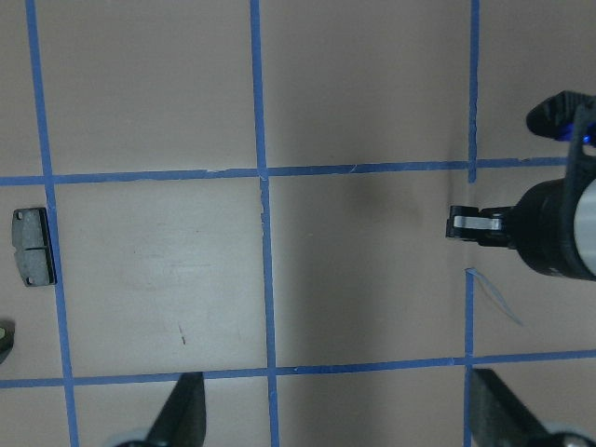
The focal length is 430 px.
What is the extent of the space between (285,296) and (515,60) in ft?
1.23

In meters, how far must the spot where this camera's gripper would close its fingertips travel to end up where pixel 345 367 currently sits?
0.38

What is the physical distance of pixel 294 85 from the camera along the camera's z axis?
48.0 cm

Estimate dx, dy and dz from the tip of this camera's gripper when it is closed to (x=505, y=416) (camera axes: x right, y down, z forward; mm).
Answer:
(44, -5, -42)

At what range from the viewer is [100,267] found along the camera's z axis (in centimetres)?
49.5

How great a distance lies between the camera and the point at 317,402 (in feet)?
1.72

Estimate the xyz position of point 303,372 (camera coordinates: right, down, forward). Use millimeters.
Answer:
(3, 178, 520)

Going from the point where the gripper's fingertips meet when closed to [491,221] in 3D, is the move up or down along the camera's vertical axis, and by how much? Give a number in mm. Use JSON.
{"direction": "up", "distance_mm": 61}

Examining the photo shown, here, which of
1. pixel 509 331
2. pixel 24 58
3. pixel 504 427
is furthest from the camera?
pixel 509 331

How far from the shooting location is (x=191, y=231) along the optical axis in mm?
494

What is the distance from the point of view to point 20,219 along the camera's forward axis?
0.48m

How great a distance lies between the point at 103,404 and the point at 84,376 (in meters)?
0.04

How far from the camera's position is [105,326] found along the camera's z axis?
1.651 ft

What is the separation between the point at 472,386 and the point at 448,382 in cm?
43.3

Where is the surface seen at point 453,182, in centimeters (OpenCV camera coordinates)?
(17.7, -4.9, 50.0)

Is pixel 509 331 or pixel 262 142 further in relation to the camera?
pixel 509 331

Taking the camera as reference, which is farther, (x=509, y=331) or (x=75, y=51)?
(x=509, y=331)

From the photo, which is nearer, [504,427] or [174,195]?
[504,427]

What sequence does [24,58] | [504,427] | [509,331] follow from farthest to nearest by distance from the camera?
[509,331] → [24,58] → [504,427]

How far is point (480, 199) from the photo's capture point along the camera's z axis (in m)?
0.50

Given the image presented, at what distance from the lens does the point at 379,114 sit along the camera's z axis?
19.19 inches

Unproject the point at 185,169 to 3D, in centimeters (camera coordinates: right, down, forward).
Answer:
(-12.9, -6.2, 48.6)

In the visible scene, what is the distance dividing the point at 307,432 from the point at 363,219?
10.65 inches

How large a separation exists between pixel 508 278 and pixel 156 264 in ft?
1.36

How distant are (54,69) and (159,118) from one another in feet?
0.40

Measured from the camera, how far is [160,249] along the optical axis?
1.624 feet

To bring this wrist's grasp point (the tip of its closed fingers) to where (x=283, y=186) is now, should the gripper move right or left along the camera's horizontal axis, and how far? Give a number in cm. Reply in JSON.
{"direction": "left", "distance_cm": 3.2}
